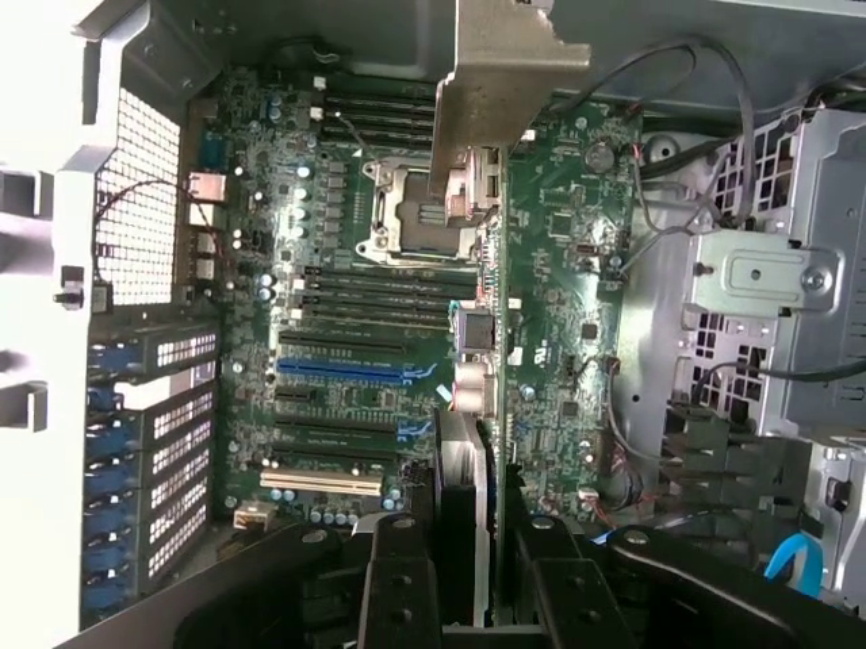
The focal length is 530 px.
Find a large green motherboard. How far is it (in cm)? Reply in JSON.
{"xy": [338, 348], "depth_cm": 37.6}
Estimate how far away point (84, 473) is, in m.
0.239
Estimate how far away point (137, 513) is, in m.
0.282
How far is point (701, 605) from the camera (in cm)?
8.7
